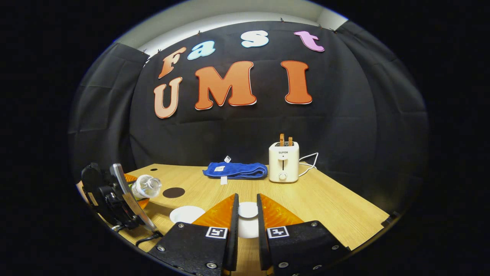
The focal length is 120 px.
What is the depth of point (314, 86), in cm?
51.1
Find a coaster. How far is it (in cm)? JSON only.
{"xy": [173, 192], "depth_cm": 36.8}
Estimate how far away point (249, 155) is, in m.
0.67
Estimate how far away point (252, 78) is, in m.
0.58
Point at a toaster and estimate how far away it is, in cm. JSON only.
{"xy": [283, 163], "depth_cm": 41.5}
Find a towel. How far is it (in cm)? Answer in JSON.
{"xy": [235, 170], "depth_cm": 56.0}
